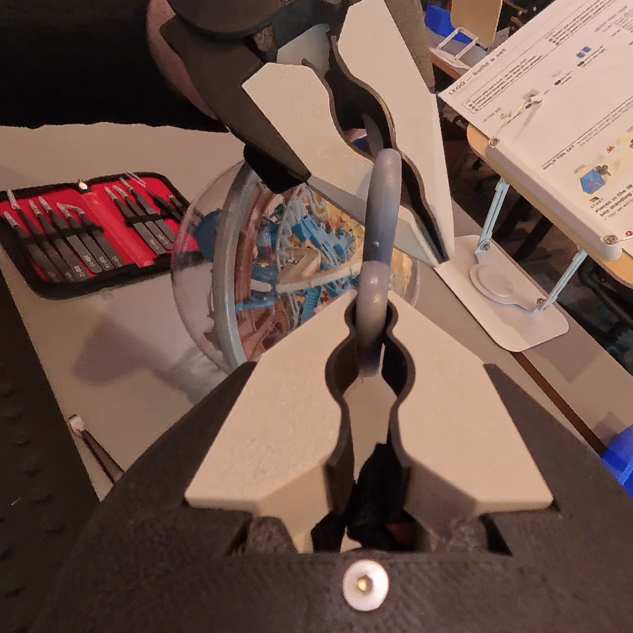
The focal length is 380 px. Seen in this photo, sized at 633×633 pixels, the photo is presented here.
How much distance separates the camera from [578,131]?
0.421 metres

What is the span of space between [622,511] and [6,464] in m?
0.335

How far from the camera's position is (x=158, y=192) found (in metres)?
0.518

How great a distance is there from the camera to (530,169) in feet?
1.370

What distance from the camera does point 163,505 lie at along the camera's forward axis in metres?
0.066

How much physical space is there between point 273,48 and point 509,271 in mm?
551

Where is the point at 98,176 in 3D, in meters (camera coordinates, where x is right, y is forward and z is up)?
(-0.260, 0.523, 0.174)

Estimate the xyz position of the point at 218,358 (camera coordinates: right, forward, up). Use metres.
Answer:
(-0.055, 0.244, -0.026)

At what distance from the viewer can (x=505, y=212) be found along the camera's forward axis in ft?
8.098

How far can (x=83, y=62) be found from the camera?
0.245m

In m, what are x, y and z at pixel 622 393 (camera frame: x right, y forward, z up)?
(0.423, 0.461, -0.105)

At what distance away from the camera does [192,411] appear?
84 mm

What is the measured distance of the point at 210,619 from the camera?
48 mm

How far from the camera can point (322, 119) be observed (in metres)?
0.147

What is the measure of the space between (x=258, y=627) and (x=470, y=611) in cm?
2.6
